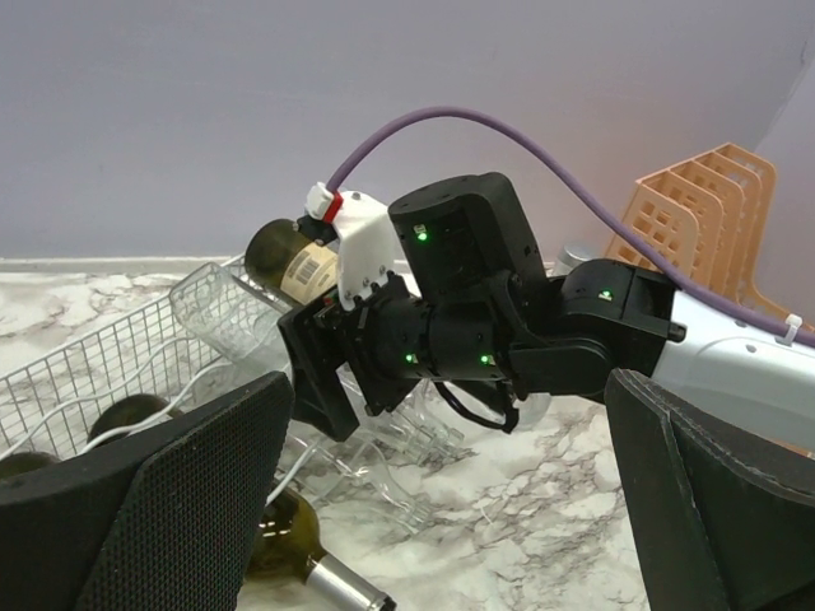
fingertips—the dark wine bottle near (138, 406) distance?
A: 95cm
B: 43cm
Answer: B
